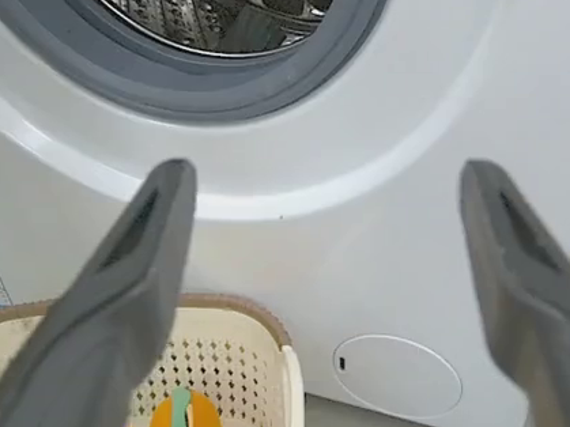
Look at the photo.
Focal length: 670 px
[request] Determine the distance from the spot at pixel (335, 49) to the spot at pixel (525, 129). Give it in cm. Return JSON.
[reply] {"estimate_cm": 13}
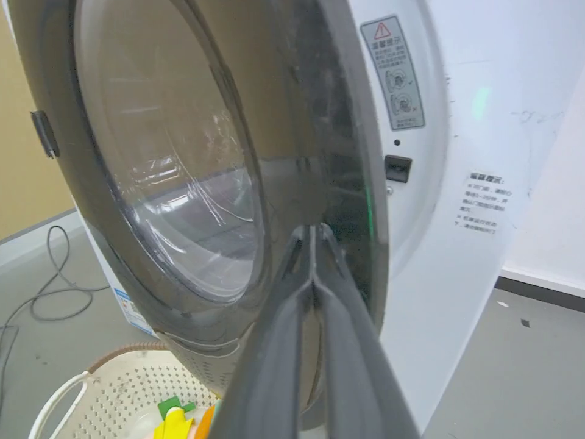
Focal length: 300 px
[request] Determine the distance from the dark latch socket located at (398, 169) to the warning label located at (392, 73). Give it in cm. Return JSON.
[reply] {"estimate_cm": 8}
